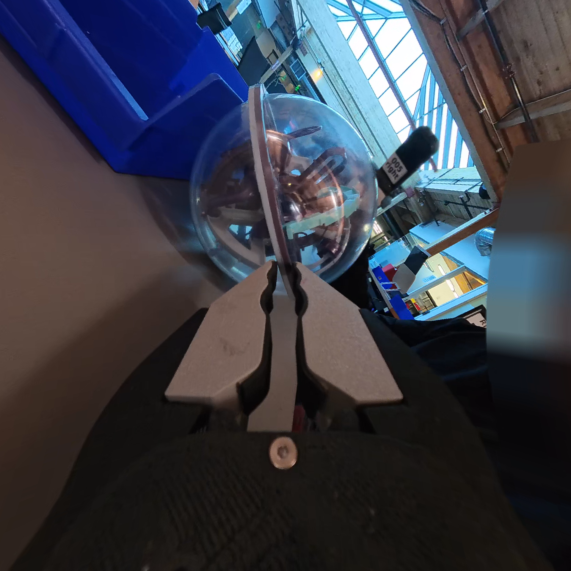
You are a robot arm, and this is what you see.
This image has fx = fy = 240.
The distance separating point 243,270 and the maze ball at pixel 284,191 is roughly 6 cm.
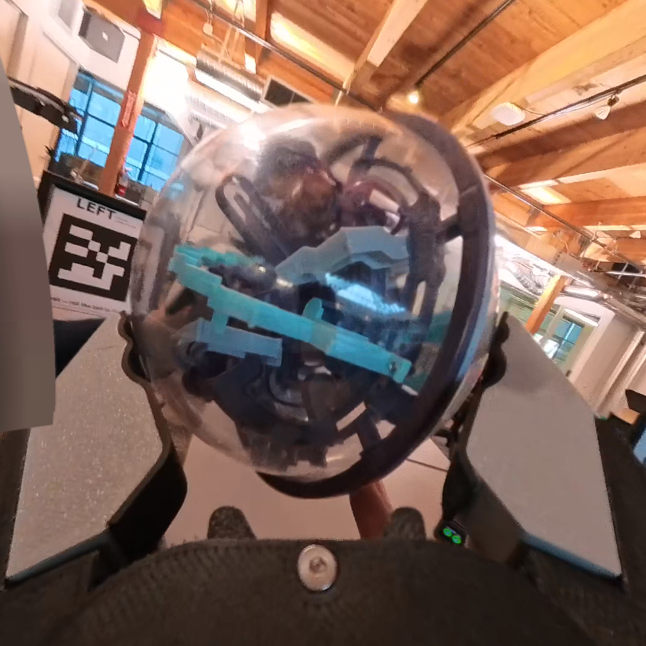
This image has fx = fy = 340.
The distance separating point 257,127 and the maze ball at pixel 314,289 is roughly 6 cm.
